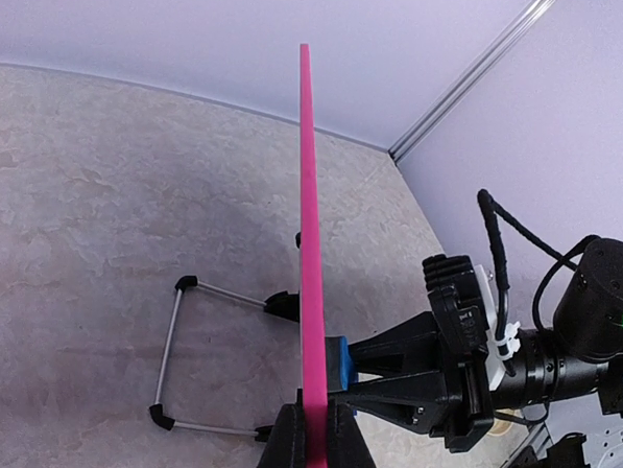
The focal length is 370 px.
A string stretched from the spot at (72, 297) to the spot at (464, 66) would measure 862 millimeters.
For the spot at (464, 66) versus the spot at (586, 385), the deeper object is the spot at (464, 66).
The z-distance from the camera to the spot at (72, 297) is 284 millimeters.
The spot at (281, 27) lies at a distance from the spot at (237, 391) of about 543 millimeters.
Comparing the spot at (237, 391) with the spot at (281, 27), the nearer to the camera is the spot at (237, 391).
